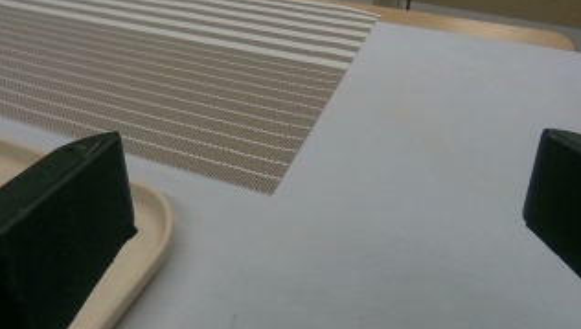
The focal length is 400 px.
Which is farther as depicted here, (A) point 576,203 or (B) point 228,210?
(B) point 228,210

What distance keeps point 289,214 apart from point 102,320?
0.095m

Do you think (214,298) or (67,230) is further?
(214,298)

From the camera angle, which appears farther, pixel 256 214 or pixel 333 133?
pixel 333 133

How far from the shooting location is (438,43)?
0.363 m

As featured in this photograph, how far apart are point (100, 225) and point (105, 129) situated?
0.207 meters

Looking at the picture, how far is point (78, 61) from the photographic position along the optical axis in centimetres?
33.1

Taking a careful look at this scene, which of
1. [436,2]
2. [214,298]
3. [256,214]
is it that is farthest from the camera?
[436,2]

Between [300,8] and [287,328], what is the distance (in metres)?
0.356

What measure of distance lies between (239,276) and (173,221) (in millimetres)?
49

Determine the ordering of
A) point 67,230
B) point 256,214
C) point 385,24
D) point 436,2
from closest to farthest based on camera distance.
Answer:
point 67,230 < point 256,214 < point 385,24 < point 436,2

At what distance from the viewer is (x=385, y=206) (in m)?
0.211

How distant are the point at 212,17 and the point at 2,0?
0.785 ft

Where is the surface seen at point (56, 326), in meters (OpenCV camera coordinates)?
(-0.038, 0.026, 0.066)

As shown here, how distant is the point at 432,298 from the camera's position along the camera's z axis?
0.170 metres

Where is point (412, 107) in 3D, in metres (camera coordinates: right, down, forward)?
(0.087, -0.041, 0.281)

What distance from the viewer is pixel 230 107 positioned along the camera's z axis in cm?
28.0

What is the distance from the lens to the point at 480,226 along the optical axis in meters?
0.199

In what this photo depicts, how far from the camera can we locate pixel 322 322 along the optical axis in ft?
0.536

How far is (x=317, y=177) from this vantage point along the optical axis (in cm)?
22.8

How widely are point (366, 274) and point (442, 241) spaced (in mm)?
43

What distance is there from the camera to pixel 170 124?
26.6cm

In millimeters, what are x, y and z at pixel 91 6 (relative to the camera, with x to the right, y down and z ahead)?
(-212, -169, 423)
